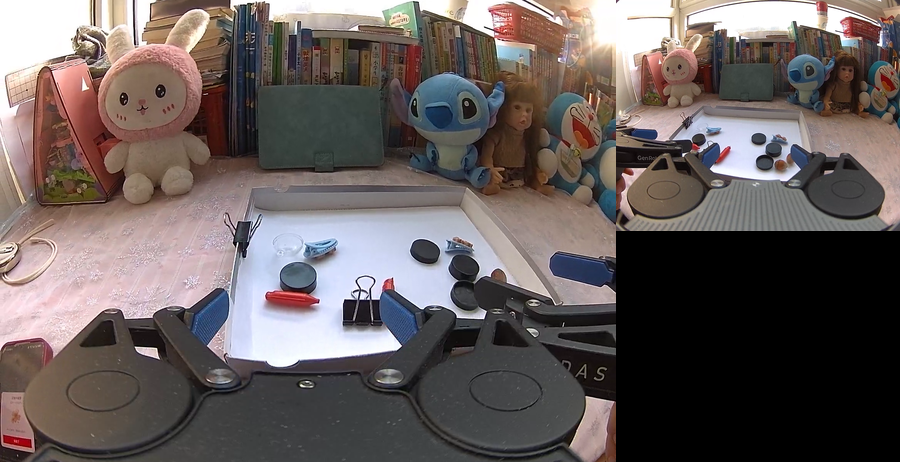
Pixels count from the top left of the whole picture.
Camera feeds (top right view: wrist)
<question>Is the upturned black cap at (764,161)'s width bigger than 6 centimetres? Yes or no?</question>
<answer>no</answer>
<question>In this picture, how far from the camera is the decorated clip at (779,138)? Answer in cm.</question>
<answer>28.6 centimetres</answer>
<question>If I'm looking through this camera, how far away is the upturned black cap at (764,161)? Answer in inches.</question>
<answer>9.4 inches</answer>
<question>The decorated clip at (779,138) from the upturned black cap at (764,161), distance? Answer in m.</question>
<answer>0.069 metres</answer>
